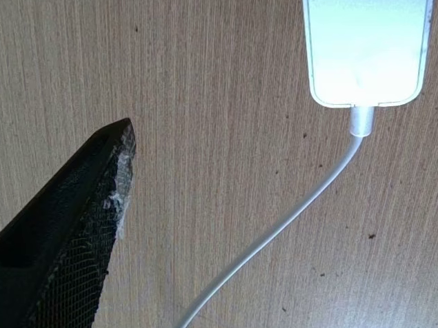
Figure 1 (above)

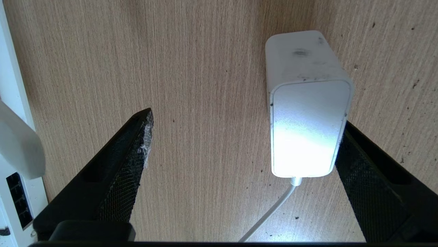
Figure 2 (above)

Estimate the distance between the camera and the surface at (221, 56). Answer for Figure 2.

5.2 in.

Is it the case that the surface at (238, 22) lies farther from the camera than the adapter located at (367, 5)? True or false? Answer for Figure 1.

True.

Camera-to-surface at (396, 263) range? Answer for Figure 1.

7.1 in.

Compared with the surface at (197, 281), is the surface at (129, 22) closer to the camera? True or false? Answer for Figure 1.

True.

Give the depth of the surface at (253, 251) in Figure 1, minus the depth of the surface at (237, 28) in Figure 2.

2.7 in.

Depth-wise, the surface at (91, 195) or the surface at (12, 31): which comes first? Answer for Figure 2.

The surface at (91, 195).

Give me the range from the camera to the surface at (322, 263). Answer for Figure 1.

7.4 in.

